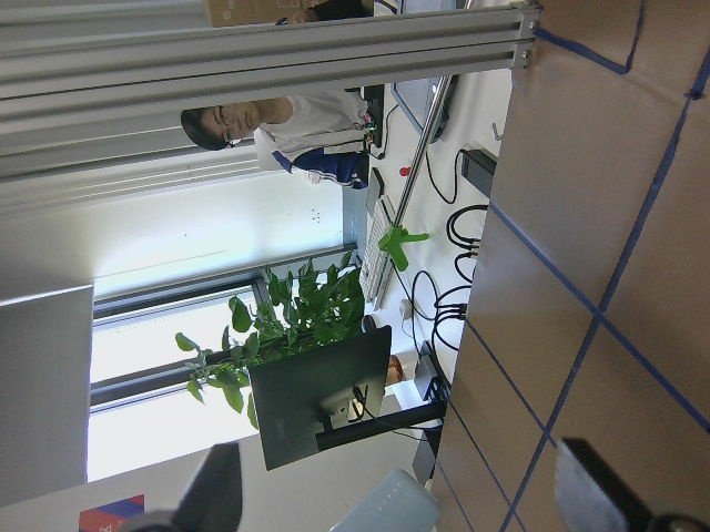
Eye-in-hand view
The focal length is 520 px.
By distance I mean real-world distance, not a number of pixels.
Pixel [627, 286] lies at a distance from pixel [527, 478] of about 43 cm.
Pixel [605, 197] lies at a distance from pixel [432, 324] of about 75 cm.
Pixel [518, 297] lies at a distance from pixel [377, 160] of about 75 cm.
